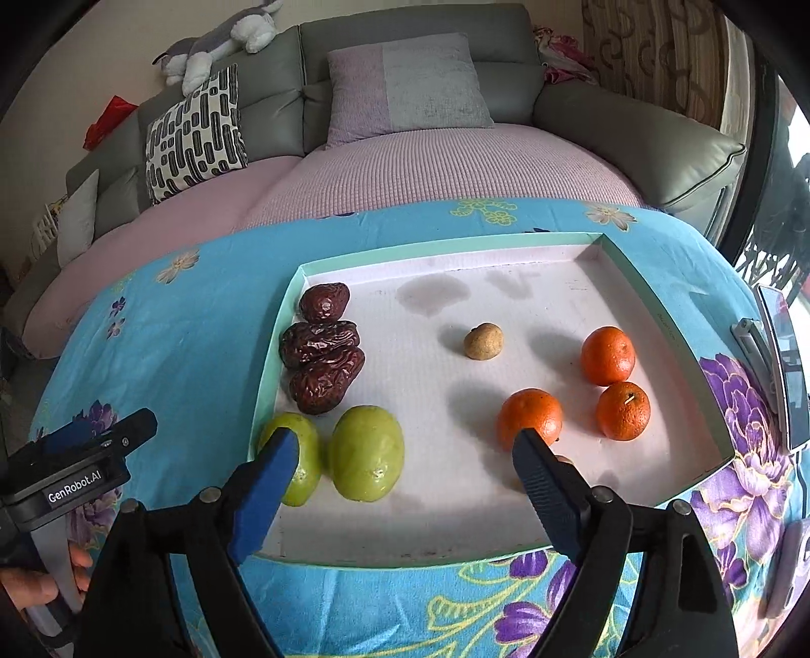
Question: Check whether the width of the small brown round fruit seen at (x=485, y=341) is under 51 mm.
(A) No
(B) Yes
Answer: B

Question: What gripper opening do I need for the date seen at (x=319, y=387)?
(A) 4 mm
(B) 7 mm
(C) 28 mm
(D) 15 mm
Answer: C

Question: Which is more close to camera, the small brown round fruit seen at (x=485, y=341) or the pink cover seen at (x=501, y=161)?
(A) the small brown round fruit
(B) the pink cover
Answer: A

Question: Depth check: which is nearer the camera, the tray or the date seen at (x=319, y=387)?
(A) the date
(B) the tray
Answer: B

